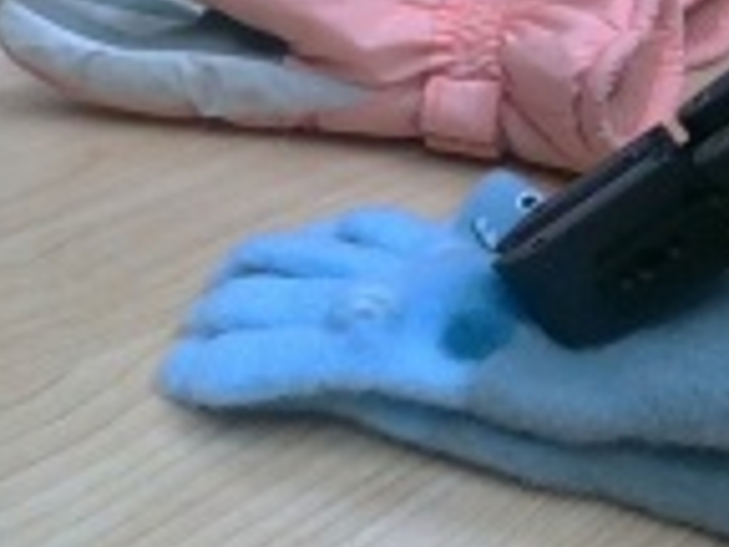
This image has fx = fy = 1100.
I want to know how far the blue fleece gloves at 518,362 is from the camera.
202 millimeters.

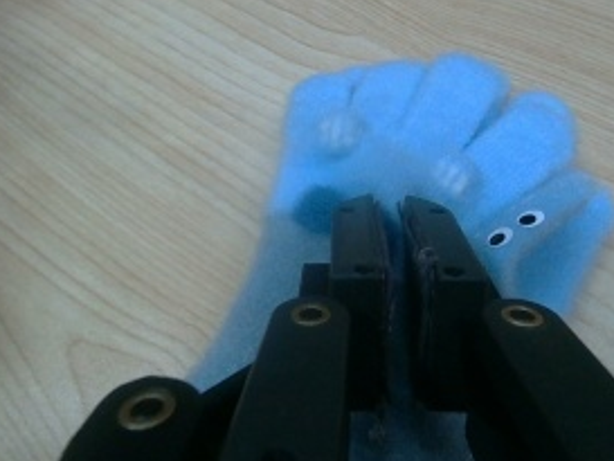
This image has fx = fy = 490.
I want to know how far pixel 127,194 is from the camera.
150 millimeters.

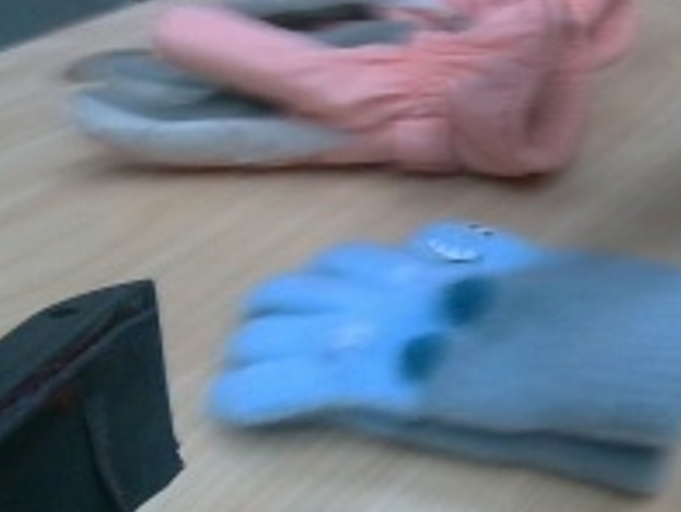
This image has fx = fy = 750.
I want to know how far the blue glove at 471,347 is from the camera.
190 millimeters.

